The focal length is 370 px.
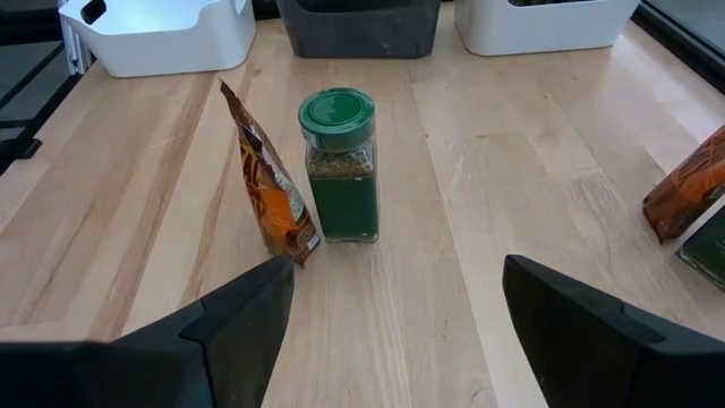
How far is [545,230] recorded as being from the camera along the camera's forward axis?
10.87 inches

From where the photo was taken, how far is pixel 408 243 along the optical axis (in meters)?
0.278

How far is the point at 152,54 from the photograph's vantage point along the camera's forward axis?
0.440 m

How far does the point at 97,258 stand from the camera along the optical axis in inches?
11.26

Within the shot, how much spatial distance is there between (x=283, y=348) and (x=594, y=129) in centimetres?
33.3

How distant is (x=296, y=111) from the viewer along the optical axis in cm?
39.6

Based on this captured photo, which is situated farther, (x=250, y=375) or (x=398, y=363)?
(x=398, y=363)

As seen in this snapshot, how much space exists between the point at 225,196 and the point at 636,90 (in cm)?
42.2

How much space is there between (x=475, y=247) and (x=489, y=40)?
0.914 feet

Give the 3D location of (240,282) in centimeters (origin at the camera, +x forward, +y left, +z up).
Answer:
(8.4, 2.8, -1.8)

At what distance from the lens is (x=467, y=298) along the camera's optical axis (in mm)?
246

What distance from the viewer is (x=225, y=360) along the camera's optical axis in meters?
0.066

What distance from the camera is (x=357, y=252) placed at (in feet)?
0.903

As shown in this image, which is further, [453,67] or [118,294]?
[453,67]

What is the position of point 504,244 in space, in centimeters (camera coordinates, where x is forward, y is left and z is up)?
(27.1, -10.3, -2.9)

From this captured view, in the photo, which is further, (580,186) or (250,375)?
(580,186)

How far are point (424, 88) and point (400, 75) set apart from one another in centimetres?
4.0

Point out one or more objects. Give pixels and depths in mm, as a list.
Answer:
- green-lidded jar [338,164]: 219 mm
- orange-brown packet [273,193]: 213 mm
